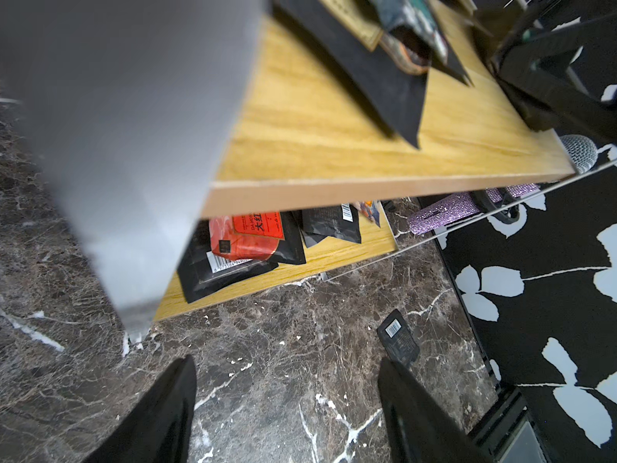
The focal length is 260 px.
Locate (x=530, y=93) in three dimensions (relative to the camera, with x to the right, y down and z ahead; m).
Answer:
(0.124, -0.072, 0.149)

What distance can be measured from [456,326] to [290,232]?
56.1 cm

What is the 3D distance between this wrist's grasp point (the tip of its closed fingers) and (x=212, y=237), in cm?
12.5

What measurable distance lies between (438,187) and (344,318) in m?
0.401

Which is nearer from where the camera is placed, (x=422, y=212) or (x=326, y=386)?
(x=326, y=386)

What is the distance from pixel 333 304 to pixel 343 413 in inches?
5.81

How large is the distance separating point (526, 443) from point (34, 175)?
989mm

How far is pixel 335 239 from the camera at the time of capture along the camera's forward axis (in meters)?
0.281

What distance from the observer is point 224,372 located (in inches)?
12.82

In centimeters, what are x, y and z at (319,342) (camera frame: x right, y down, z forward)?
(1.5, 16.2, 41.3)

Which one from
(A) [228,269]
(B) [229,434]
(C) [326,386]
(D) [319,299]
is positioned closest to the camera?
(A) [228,269]

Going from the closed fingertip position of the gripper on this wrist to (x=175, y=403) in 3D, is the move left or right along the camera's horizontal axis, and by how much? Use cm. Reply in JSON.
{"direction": "left", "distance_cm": 3.2}

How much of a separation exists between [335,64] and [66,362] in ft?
1.147

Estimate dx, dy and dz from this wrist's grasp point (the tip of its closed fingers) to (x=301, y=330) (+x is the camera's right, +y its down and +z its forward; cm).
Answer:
(-0.7, 9.4, 30.8)

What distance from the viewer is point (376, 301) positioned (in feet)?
1.678

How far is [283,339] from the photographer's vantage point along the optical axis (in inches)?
15.07

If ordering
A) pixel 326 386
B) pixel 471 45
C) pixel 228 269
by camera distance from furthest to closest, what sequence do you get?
1. pixel 326 386
2. pixel 228 269
3. pixel 471 45

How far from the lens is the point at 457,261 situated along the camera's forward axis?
0.758 metres

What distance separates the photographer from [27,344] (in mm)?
239

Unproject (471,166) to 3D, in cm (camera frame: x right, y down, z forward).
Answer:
(5.8, -2.2, 9.4)

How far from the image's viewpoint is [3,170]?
0.270 meters

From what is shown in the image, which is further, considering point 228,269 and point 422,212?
point 422,212

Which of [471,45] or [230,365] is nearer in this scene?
[471,45]

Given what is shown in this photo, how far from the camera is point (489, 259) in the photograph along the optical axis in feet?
2.283

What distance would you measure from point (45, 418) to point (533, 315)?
86.6 cm

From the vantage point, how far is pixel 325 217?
0.266m

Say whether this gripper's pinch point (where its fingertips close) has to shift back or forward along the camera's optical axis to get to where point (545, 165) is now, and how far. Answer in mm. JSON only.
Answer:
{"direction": "forward", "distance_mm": 58}
